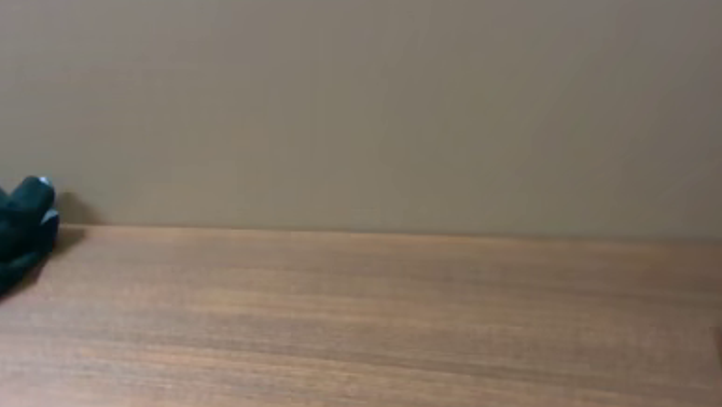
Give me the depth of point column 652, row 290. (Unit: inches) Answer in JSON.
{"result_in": 19.7}

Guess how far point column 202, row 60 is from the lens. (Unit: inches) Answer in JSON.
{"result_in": 24.5}

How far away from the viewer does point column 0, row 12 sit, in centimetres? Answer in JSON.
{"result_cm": 65.0}

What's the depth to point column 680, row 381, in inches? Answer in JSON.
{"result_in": 15.5}

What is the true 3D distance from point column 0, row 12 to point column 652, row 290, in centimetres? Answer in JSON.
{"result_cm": 70.2}

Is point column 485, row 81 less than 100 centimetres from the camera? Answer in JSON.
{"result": true}

